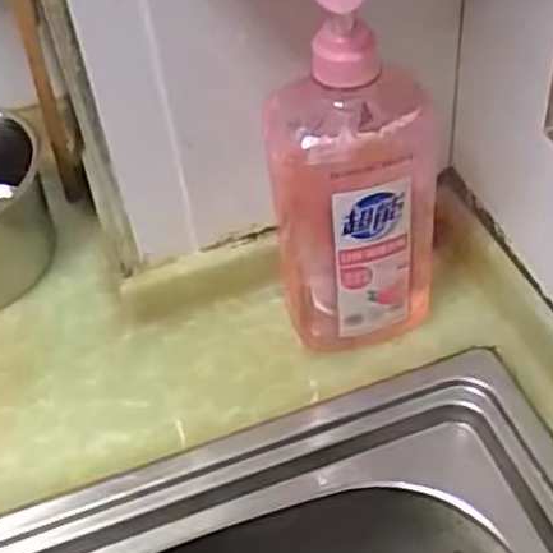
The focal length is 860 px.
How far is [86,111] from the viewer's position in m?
0.512

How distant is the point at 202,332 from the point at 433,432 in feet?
0.570

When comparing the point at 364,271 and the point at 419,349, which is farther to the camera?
the point at 419,349

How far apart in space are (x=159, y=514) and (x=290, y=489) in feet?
0.268

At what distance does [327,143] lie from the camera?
0.461 m

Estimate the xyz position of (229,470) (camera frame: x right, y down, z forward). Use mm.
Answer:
(-29, 120, 537)

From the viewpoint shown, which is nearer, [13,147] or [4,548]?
[4,548]

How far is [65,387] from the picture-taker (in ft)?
1.910

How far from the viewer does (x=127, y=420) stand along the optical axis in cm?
56.7

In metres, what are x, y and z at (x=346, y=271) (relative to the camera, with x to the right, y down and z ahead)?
(0.043, -0.003, 0.524)

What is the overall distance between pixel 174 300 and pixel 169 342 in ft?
0.099

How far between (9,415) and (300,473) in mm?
198

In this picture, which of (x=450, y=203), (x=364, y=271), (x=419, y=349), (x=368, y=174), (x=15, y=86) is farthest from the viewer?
(x=15, y=86)

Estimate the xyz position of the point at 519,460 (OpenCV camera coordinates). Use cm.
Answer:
(15.3, 11.6, 54.3)

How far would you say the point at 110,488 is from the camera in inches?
20.90

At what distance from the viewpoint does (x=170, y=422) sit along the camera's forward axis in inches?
22.16

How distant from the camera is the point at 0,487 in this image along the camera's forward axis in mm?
539

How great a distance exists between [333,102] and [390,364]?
190mm

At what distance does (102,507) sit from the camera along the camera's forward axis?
52.4 cm

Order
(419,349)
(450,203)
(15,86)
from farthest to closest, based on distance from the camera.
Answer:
(15,86) → (450,203) → (419,349)

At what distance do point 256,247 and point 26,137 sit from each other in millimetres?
203

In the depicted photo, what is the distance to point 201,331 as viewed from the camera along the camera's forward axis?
611 millimetres
